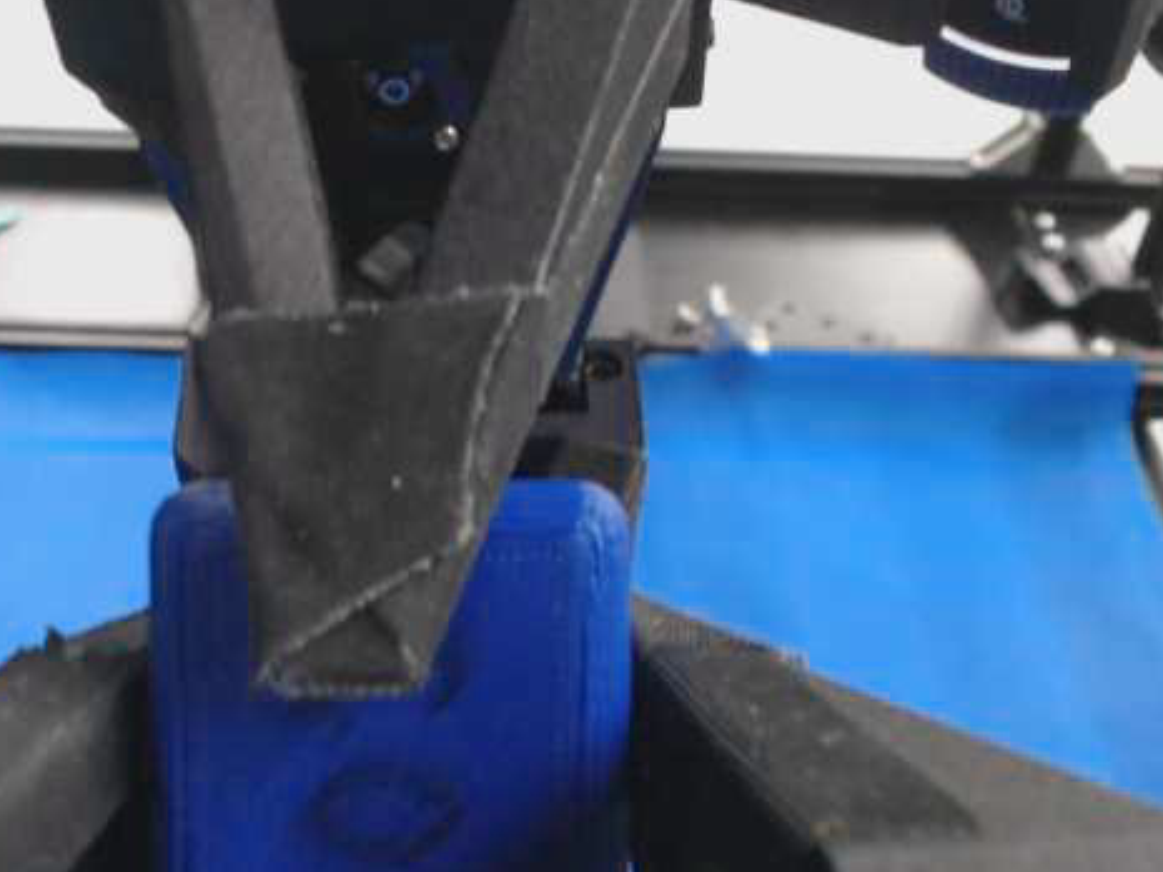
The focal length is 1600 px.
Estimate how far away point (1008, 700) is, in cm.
57.3
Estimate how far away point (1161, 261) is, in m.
0.747
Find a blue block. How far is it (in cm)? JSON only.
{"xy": [389, 808], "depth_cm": 13.7}
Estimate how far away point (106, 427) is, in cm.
66.3
